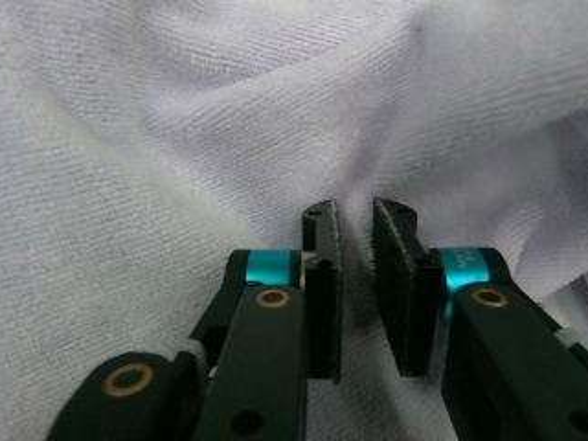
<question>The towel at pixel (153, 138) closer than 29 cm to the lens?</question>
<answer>Yes</answer>
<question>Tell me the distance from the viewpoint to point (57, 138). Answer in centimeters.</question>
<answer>Roughly 10.3 cm</answer>
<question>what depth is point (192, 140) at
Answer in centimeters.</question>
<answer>Roughly 12.4 cm</answer>
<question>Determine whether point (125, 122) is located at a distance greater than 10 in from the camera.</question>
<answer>No</answer>
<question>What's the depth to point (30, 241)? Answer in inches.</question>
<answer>Roughly 3.8 in</answer>
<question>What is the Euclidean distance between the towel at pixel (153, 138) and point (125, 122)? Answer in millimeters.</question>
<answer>Roughly 9 mm</answer>
